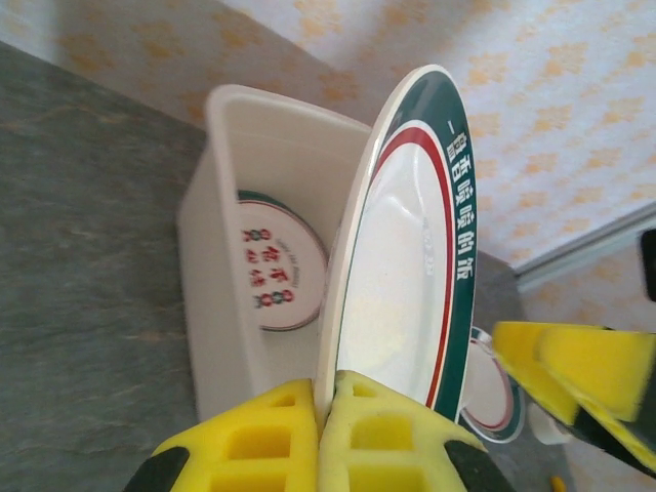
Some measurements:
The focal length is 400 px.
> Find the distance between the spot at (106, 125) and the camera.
49.2 centimetres.
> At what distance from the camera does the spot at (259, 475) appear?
The spot at (259, 475) sits about 5.9 centimetres away.
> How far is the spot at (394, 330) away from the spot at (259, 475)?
12.1 centimetres or so.
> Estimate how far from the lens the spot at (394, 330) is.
Roughly 17.3 centimetres from the viewpoint.
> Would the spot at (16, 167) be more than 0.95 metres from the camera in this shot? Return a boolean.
False
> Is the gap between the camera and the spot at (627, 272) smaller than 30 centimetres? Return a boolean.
False
